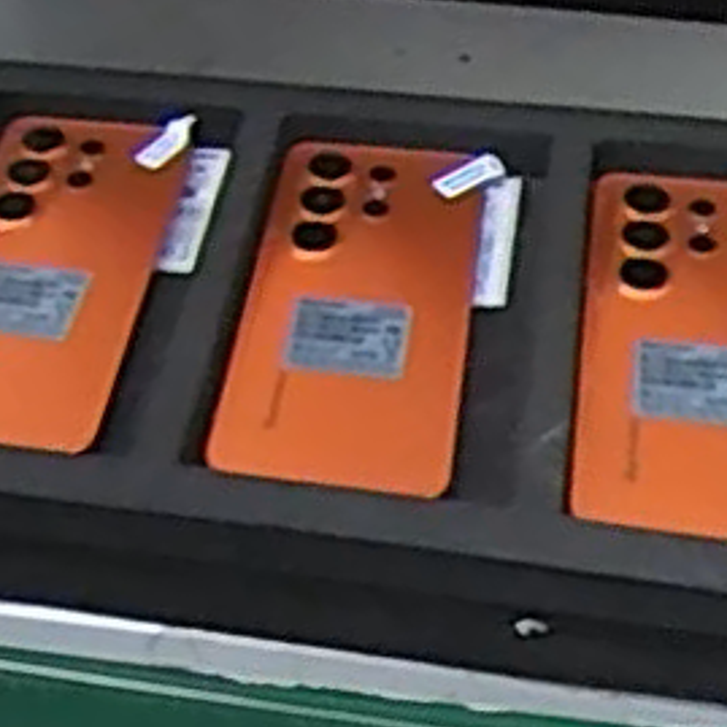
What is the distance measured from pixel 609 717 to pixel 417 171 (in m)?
0.212

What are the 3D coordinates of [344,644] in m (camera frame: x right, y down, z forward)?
(-0.006, 0.090, 0.518)

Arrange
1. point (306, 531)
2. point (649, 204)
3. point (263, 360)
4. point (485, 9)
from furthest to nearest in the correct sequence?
point (485, 9)
point (649, 204)
point (263, 360)
point (306, 531)

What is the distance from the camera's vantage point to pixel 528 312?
0.563 metres

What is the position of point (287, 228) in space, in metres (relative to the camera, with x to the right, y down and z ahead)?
(-0.027, -0.049, 0.581)

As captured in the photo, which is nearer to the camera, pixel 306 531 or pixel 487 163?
pixel 306 531

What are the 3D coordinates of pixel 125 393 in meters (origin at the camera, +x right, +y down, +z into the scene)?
(-0.079, 0.010, 0.530)

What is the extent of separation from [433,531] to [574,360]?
0.308 ft

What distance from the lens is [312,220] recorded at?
58.5cm

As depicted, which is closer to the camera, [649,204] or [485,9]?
[649,204]

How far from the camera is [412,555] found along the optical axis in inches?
18.76

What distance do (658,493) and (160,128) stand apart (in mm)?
243

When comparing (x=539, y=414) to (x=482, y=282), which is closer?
(x=539, y=414)

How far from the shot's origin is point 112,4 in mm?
816

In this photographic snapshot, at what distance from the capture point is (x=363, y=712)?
52.5 cm

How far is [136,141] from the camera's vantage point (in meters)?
0.618

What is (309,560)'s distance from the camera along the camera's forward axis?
0.487m

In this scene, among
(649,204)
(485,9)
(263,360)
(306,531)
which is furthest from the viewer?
(485,9)

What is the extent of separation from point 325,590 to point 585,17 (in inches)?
14.75

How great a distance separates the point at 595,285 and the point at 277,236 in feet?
0.372

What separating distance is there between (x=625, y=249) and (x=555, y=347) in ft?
0.183

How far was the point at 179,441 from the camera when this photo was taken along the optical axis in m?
0.503

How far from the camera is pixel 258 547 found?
487mm
